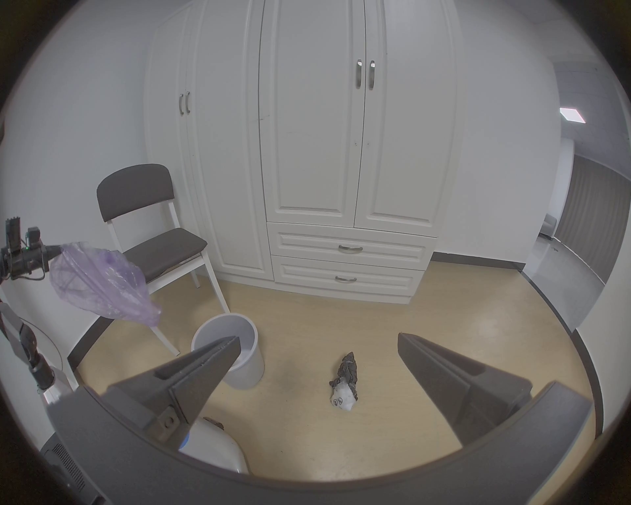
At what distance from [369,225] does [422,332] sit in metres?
0.622

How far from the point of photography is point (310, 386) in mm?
555

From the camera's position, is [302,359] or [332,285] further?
[332,285]

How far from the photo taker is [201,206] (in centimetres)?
78.4

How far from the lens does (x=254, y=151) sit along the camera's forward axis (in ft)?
2.011

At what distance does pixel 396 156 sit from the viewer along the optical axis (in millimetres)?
546

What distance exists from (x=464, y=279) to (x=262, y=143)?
65.05 inches

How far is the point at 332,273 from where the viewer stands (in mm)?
868

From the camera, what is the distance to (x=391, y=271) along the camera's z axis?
0.799m

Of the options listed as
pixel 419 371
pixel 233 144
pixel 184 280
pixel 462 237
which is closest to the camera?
pixel 419 371

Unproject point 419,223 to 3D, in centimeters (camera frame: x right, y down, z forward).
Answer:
(44.9, -12.8, 65.7)

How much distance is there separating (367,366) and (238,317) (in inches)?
21.94

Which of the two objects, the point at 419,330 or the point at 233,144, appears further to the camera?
the point at 419,330

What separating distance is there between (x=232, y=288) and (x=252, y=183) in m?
0.669

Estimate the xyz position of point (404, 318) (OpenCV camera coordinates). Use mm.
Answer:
(488, 355, 833)

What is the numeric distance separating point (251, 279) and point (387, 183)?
2.923ft

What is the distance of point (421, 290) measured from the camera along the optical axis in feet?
3.342

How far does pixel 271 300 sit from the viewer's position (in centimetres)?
94.4

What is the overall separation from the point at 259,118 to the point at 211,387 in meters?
0.778

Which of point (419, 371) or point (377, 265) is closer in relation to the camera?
point (419, 371)

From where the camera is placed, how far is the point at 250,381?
505mm

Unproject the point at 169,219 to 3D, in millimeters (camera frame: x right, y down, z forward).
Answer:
(-937, -215, 872)

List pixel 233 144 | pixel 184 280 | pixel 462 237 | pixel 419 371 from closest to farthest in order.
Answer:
pixel 419 371
pixel 233 144
pixel 184 280
pixel 462 237
